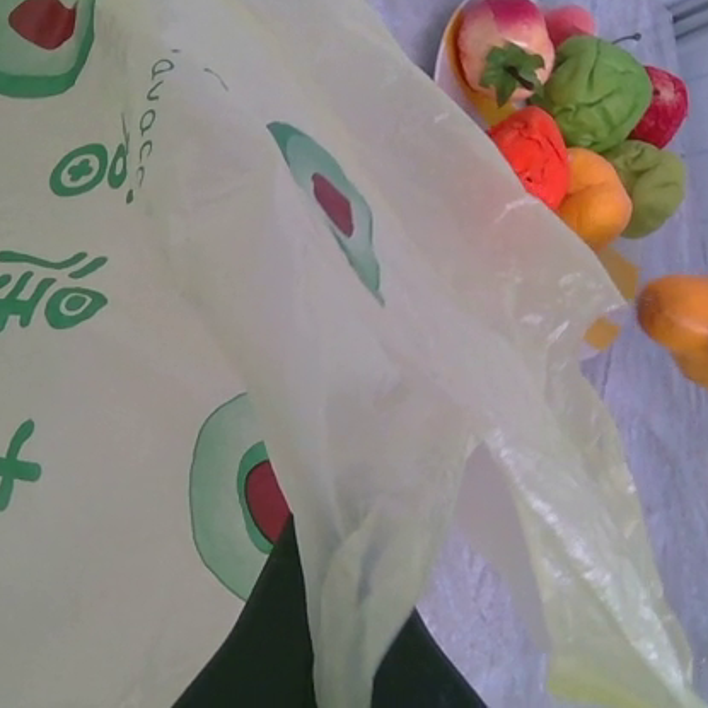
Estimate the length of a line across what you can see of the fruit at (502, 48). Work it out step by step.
Real size ≈ 5.0 cm
Opposite edges: (460, 63), (547, 34)
Size in the image = √((547 - 460)² + (63 - 34)²) = 92 px
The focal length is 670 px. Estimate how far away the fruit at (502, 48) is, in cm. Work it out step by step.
Distance = focal length · real size / size in the image = 670 · 5.0 / 92 = 36.4 cm
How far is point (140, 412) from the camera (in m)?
0.220
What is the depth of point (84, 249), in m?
0.215
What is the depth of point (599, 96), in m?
0.410
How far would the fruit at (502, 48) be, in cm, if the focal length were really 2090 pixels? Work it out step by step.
Distance = focal length · real size / size in the image = 2090 · 5.0 / 92 = 113.6 cm
